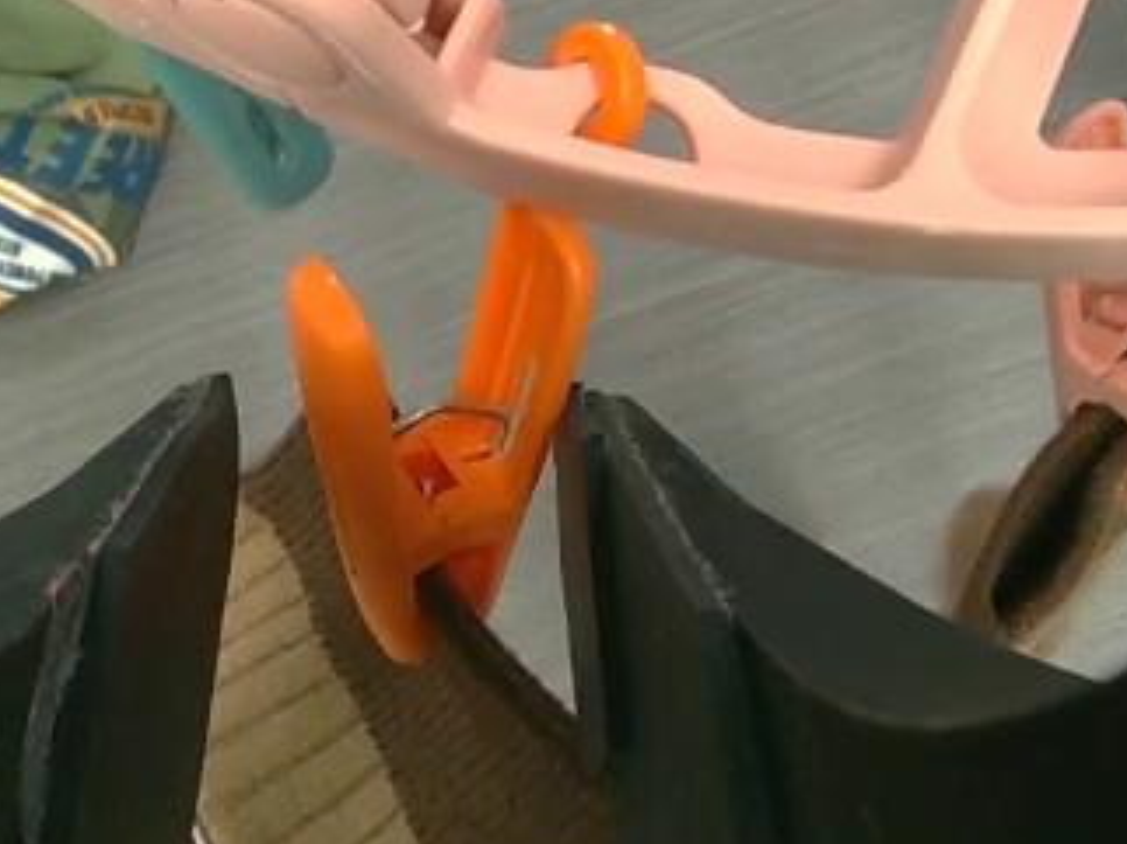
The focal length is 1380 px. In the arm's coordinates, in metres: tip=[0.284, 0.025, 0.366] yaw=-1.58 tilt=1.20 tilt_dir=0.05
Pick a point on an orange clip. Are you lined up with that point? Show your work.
Orange clip: pixel (446, 513)
Going straight down, the gripper lands at: (399, 430)
Offset right in the image ≈ 0.004 m
Offset up in the image ≈ -0.009 m
Image right, in the arm's axes = (cos(yaw), sin(yaw)) = (cos(-1.58), sin(-1.58)) = (-0.009, -1.000)
Image up, in the arm's axes = (-sin(yaw), cos(yaw)) = (1.000, -0.009)
Move = offset right × image right + offset up × image up = 0.004 × (-0.009, -1.000) + (-0.009) × (1.000, -0.009) = (-0.009, -0.004) m
Target = tip + move = (0.284, 0.025) + (-0.009, -0.004) = (0.275, 0.021) m
Distance to move = √((-0.009)² + (-0.004)²) = 0.010 m
Lined up (within 0.02 m)? 0.010 < 0.02, so yes
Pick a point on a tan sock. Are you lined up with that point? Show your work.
Tan sock: pixel (400, 817)
Going straight down, the gripper lands at: (399, 430)
Offset right in the image ≈ -0.006 m
Offset up in the image ≈ -0.041 m
Image right, in the arm's axes = (cos(yaw), sin(yaw)) = (cos(-1.58), sin(-1.58)) = (-0.009, -1.000)
Image up, in the arm's axes = (-sin(yaw), cos(yaw)) = (1.000, -0.009)
Move = offset right × image right + offset up × image up = -0.006 × (-0.009, -1.000) + (-0.041) × (1.000, -0.009) = (-0.041, 0.006) m
Target = tip + move = (0.284, 0.025) + (-0.041, 0.006) = (0.243, 0.031) m
Distance to move = √((-0.041)² + 0.006²) = 0.041 m
Lined up (within 0.02 m)? 0.041 ≥ 0.02, so no
